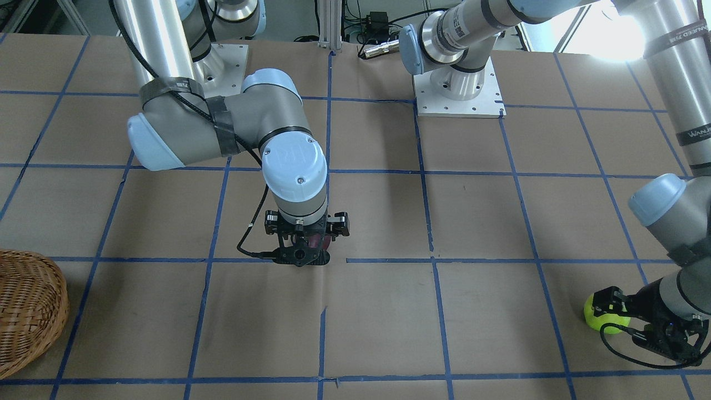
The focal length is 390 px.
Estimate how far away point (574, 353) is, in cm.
77.5
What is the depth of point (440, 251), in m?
0.873
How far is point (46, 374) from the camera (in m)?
0.717
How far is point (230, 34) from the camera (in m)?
0.972
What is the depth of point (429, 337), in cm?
78.2
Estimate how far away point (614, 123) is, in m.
1.099
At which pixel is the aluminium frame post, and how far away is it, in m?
(330, 11), 1.089 m
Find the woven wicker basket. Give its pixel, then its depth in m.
(39, 318), 0.745 m
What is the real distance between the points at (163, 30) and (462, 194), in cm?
71.3
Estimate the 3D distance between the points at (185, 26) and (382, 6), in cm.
174.1
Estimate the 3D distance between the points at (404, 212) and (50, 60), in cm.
110.4
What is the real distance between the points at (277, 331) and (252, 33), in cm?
73.6
